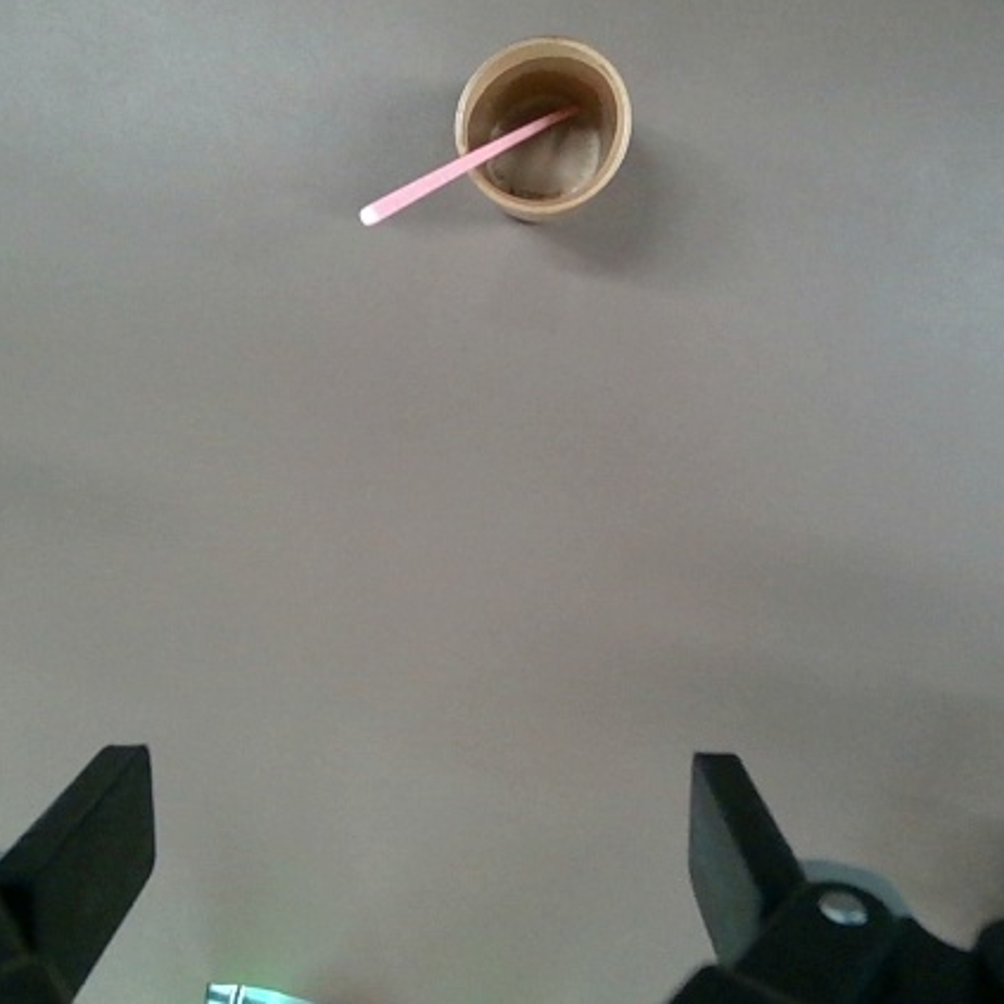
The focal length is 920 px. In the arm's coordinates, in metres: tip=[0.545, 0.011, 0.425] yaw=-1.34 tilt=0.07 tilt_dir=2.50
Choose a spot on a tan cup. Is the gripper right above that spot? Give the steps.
Tan cup: pixel (549, 174)
Spot straight below the gripper: (502, 424)
Gap right in the picture: about 0.030 m
Gap up in the picture: about 0.151 m
Picture right, in the arm's axes = (cos(yaw), sin(yaw)) = (cos(-1.34), sin(-1.34)) = (0.229, -0.973)
Picture up, in the arm's axes = (-sin(yaw), cos(yaw)) = (0.973, 0.229)
Move = gap right * picture right + gap up * picture up = 0.030 * (0.229, -0.973) + 0.151 * (0.973, 0.229) = (0.154, 0.005) m
New position = tip + move = (0.545, 0.011) + (0.154, 0.005) = (0.699, 0.016) m
Length of the move = sqrt(0.154^2 + 0.005^2) = 0.154 m
Lined up (within 0.02 m)? 0.154 >= 0.02, so no
